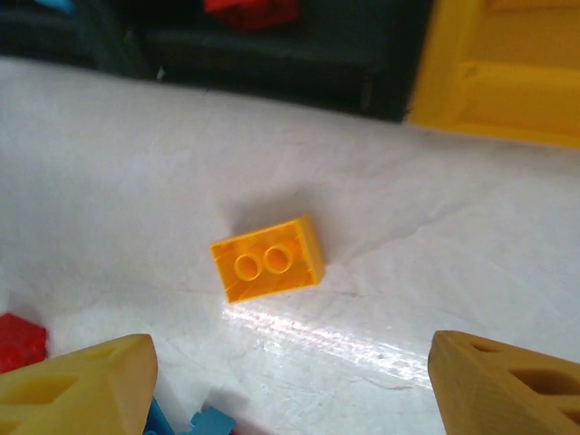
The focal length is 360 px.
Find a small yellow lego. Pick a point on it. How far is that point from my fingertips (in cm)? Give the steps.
Where the fingertips would meet: at (291, 353), depth ≈ 9.3 cm
Small yellow lego: at (276, 258), depth ≈ 16.9 cm
Ahead = object depth − fingertip depth = 16.9 − 9.3 = 7.6 cm
Right of the fingertips ≈ -0.6 cm
Down from the fingertips ≈ -1.6 cm
Distance = √(ahead² + right² + down²) = √(7.6² + (-0.6)² + (-1.6)²) = 7.8 cm
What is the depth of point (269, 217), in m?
0.187
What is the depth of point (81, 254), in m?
0.231
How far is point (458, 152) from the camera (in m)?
0.156
